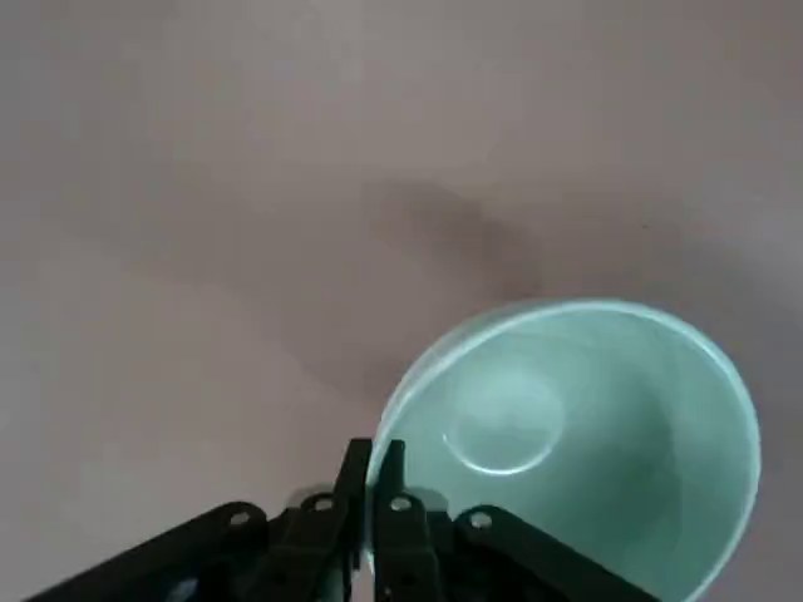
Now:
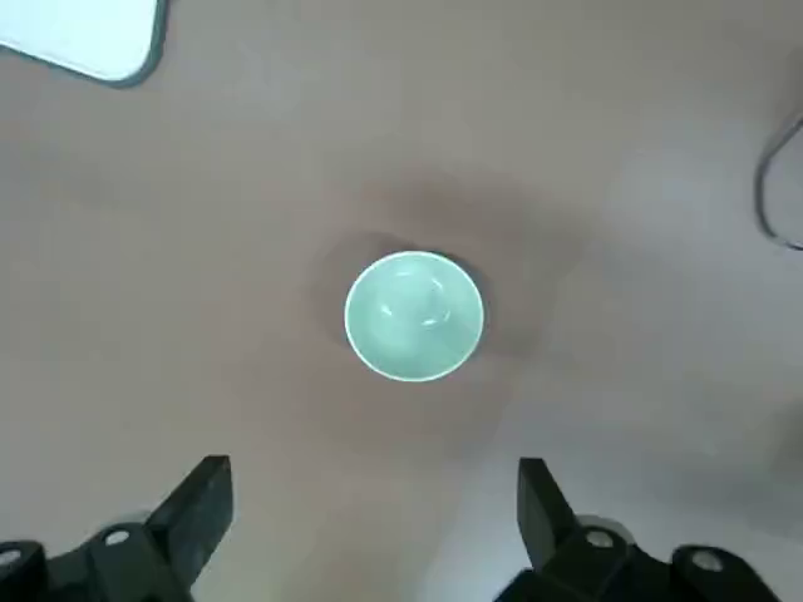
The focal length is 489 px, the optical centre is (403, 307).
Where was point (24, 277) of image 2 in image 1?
out of view
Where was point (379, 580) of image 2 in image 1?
out of view
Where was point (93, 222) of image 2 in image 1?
out of view
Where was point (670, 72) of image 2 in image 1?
out of view
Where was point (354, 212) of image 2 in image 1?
[427, 196]
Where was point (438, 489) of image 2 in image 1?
out of view
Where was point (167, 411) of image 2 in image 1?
[72, 465]
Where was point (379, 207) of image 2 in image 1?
[479, 195]
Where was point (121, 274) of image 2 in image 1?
[17, 235]
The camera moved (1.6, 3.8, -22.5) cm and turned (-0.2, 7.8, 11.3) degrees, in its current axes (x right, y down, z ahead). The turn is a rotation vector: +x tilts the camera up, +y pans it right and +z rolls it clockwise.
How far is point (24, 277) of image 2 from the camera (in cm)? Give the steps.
Match in image 1: out of view, so can't triangulate
Depth by eye ≈ 46.5 cm
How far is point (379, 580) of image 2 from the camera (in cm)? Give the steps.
Match in image 1: out of view, so can't triangulate
Depth by eye ≈ 58.7 cm
